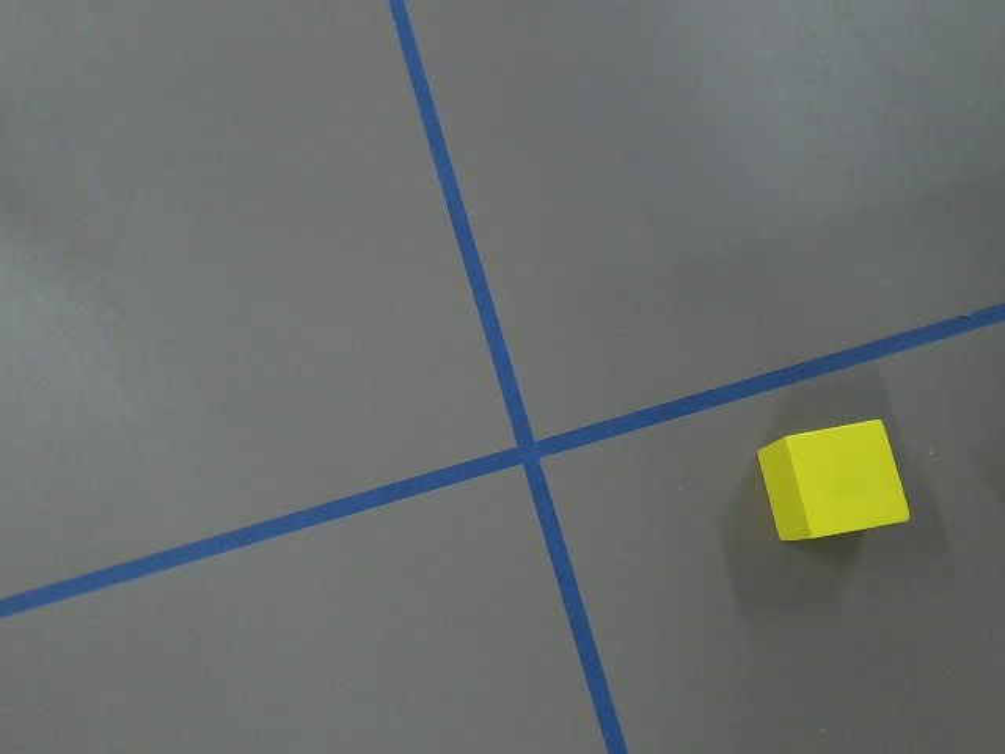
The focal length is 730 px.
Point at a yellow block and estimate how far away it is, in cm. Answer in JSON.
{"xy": [833, 479], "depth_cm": 35.9}
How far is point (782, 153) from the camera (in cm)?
45.1
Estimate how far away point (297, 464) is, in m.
0.419
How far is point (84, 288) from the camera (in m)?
0.447
